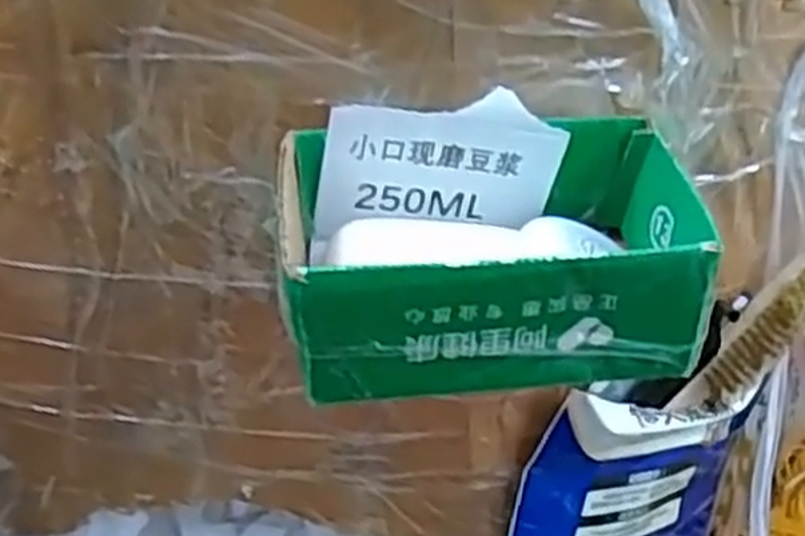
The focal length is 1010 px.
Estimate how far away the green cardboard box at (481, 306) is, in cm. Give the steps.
Edges: (278, 269), (720, 250)
Actual size ≈ 16.7 cm
Apparent size = sqrt((720 - 278)^2 + (269 - 250)^2) = 442 px
Distance from the camera = focal length * actual size / apparent size = 1010 * 16.7 / 442 = 38.2 cm
